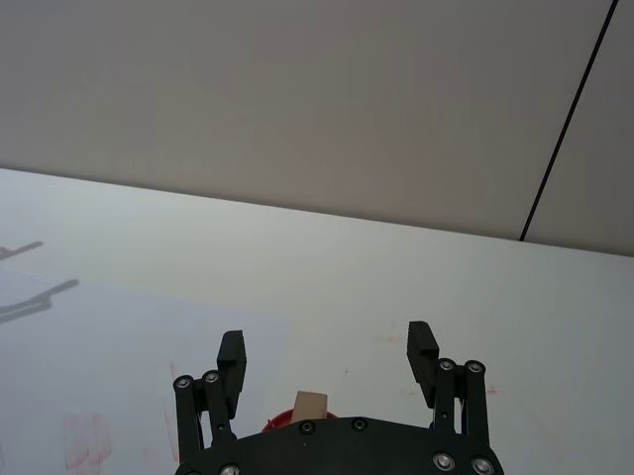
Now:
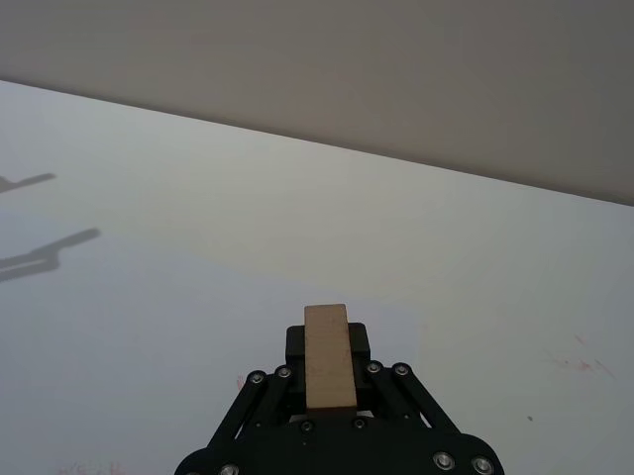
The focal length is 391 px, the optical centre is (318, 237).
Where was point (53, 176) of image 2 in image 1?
[42, 243]
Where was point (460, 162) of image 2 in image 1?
[346, 212]
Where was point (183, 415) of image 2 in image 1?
[137, 388]
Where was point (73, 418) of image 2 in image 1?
[68, 394]
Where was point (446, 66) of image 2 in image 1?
[323, 148]
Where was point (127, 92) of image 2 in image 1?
[95, 173]
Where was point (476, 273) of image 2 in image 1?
[340, 291]
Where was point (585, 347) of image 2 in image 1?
[401, 332]
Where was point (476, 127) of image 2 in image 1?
[352, 187]
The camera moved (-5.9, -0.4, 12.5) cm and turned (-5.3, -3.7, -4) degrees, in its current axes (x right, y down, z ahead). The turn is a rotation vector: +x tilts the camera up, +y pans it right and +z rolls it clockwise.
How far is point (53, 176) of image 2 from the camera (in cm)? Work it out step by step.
In image 1: (42, 243)
Lens distortion: small
Corrected for the turn = (42, 243) rotated by (5.3, 3.7, 4) degrees = (78, 190)
Parallax in x = 78 - 53 = 25 px
Pixels from centre = 78 - 318 = -240 px
Depth = (focal length * move right - pixels from centre * move ahead) / parallax = (391 * (-5.9) - (-240) * 12.5) / 25 = (-2306.9 - (-3000)) / 25 = 693.1 / 25 = 27.7 cm
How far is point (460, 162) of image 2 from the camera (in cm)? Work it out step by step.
In image 1: (346, 212)
Lens distortion: small
Corrected for the turn = (346, 212) rotated by (5.3, 3.7, 4) degrees = (375, 178)
Parallax in x = 375 - 460 = -85 px
Pixels from centre = 375 - 318 = 57 px
Depth = (focal length * move right - pixels from centre * move ahead) / parallax = (391 * (-5.9) - 57 * 12.5) / (-85) = (-2306.9 - 712.5) / (-85) = -3019.4 / (-85) = 35.5 cm
